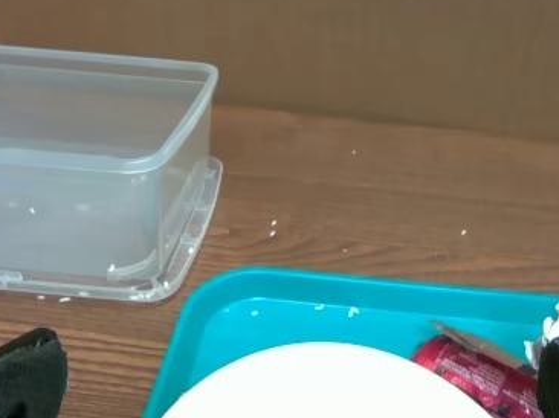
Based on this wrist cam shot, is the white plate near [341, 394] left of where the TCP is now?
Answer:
nope
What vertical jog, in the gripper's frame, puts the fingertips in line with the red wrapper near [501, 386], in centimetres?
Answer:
14.8 down
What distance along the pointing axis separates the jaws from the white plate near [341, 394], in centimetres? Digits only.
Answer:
11.4
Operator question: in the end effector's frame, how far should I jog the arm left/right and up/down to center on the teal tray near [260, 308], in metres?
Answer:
0.028 to the left, 0.148 down
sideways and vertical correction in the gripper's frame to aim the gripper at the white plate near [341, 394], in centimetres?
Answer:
2.0 to the right, 14.4 down
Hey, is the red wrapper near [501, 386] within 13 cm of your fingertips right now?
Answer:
nope
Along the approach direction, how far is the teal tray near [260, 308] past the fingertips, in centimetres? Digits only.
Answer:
18.7
